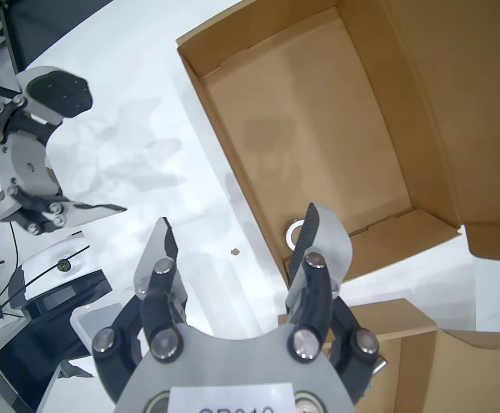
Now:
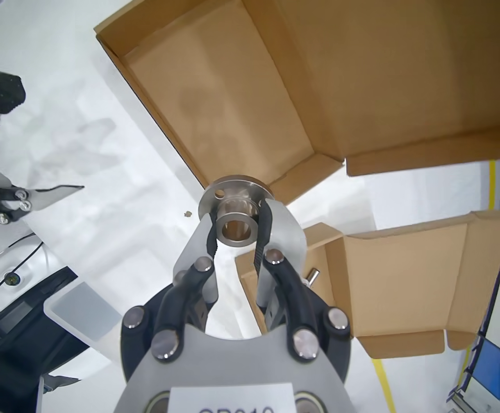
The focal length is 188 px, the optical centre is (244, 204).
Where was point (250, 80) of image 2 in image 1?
[339, 110]
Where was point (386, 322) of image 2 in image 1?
out of view
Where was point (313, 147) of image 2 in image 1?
[412, 200]
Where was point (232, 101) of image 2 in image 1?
[312, 132]
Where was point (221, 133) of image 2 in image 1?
[293, 167]
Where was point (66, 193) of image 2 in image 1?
[106, 214]
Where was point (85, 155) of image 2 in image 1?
[147, 170]
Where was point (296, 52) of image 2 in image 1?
[408, 80]
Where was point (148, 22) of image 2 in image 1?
[234, 39]
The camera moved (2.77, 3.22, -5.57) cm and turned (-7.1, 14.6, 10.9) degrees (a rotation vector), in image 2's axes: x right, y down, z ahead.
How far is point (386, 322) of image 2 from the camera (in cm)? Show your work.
Match in image 1: out of view, so can't triangulate
Estimated depth ≈ 44.3 cm
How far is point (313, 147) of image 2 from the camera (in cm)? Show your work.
Match in image 1: (412, 200)
Lens distortion: too large to triangulate
Estimated depth ≈ 36.5 cm
